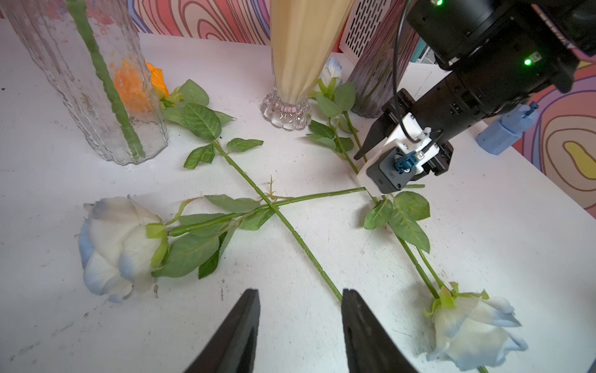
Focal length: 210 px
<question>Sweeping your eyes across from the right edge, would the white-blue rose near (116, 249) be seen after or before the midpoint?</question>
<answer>After</answer>
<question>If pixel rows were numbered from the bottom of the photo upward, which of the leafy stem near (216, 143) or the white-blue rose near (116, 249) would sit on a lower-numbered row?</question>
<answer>The white-blue rose</answer>
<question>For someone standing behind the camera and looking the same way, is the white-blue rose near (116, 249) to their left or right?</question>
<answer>Left</answer>
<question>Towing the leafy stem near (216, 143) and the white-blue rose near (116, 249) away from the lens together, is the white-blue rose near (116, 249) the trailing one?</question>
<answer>Yes</answer>
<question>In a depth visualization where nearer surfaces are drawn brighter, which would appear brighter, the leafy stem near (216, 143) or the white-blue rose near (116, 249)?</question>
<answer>The white-blue rose</answer>
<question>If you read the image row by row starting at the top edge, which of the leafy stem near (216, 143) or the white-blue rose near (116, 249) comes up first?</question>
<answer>The leafy stem</answer>
